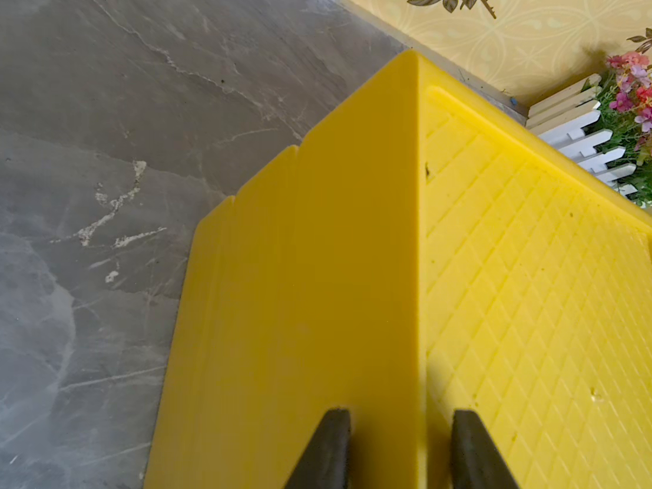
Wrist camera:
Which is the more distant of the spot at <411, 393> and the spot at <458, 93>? The spot at <458, 93>, it's more distant.
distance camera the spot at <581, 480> Roughly 0.12 m.
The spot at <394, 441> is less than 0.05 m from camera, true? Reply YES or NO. NO
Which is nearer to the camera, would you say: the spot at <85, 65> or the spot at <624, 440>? It looks like the spot at <624, 440> is nearer.
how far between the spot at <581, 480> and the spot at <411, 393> That's roughly 0.08 m.
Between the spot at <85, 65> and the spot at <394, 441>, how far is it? roughly 0.29 m
